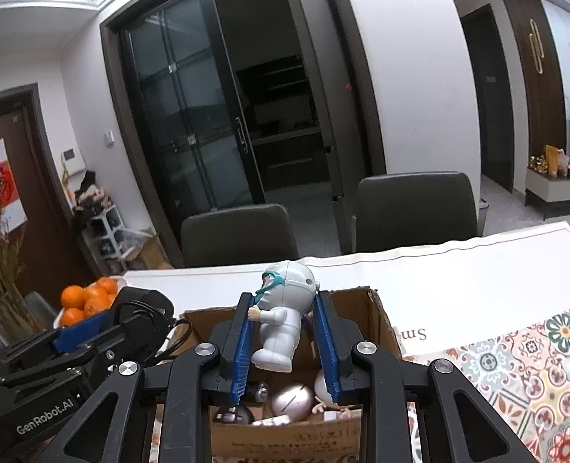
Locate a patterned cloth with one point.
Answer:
(532,372)

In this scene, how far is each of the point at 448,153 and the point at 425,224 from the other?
2.553 feet

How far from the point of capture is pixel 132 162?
1.494m

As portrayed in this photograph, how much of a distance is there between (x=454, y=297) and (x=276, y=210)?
0.476 m

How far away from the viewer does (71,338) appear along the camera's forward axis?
123mm

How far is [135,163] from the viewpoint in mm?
1499

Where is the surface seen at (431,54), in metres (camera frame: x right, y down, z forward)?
(0.734, -0.886, 0.924)

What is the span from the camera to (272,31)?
8.028 feet

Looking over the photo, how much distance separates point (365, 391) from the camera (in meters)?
0.066

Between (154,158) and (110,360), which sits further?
(154,158)

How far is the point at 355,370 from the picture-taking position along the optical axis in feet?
0.242

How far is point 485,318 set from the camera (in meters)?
0.321

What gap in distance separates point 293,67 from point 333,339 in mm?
3328

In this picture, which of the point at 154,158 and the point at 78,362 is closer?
the point at 78,362

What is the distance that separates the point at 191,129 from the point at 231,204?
0.550 meters

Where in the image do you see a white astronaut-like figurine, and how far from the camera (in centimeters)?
(282, 317), 10.2 centimeters

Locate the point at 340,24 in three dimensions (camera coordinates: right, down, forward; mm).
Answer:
(292, -1084, 1016)

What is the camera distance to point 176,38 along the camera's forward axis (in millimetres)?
1171
